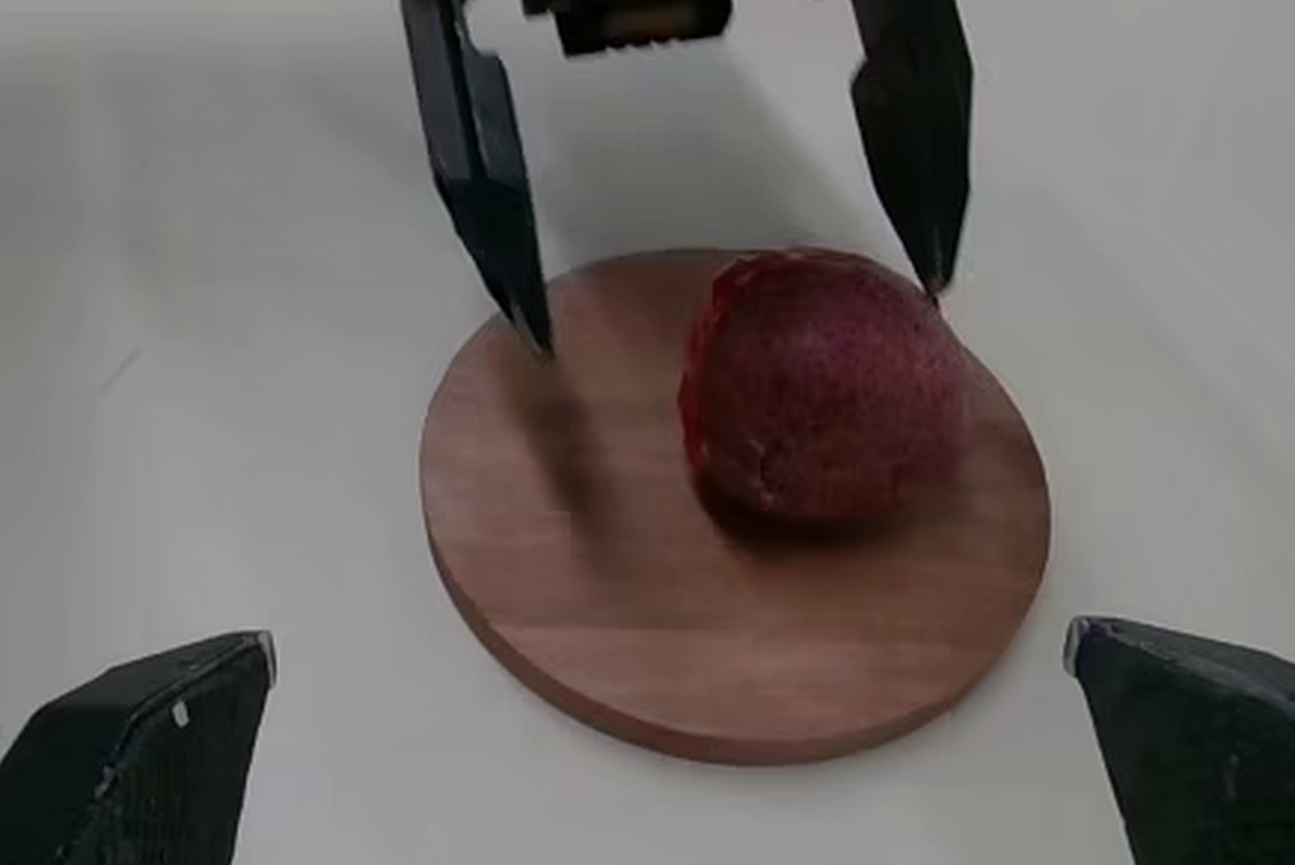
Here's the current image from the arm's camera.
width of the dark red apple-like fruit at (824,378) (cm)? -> 5.4
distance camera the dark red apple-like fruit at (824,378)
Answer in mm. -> 218
